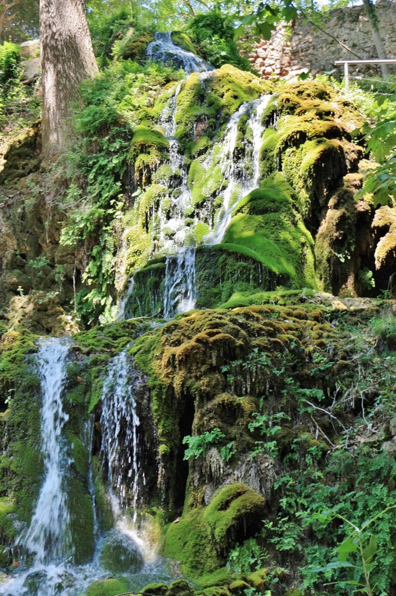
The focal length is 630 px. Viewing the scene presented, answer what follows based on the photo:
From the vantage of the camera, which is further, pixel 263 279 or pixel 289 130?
pixel 289 130

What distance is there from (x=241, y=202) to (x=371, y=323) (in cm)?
375

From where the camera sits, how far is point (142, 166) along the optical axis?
11125 millimetres

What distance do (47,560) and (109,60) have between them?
1220 cm

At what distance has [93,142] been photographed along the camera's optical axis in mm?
12414

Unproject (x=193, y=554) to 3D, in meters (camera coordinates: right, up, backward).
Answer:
(-0.03, -2.08, -5.11)

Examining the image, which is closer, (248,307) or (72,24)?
(248,307)

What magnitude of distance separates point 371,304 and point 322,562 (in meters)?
3.06

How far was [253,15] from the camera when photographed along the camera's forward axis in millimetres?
4191

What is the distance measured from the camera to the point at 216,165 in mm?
10883

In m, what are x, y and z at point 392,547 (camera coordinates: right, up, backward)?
(1.38, -1.76, -4.45)

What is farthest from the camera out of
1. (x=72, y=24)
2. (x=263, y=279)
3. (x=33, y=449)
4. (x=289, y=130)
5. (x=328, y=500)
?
(x=72, y=24)

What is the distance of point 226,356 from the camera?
5699mm

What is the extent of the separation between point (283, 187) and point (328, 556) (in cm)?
595

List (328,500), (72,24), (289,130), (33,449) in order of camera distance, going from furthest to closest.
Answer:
(72,24)
(289,130)
(33,449)
(328,500)

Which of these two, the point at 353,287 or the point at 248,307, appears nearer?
the point at 248,307

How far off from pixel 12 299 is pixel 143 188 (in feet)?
10.5

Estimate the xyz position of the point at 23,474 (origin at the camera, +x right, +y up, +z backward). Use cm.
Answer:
(-163, -165, -588)

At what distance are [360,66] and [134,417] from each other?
1518 cm

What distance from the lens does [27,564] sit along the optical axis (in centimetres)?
539

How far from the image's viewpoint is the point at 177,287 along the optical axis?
8.56 meters

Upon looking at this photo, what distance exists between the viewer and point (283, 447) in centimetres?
530

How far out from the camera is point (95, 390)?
250 inches
